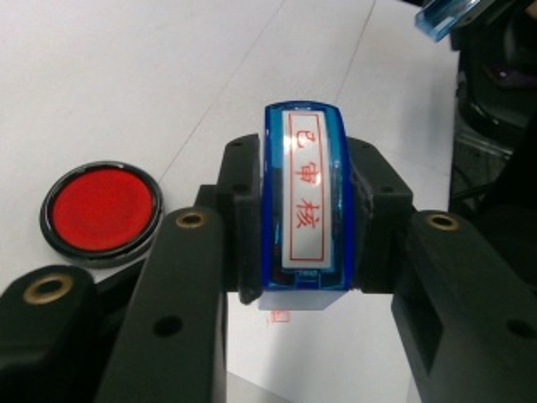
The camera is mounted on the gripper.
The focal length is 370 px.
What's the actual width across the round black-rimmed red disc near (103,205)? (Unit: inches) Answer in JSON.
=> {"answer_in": 2.6}
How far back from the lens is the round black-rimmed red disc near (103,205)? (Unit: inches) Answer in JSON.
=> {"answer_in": 8.5}
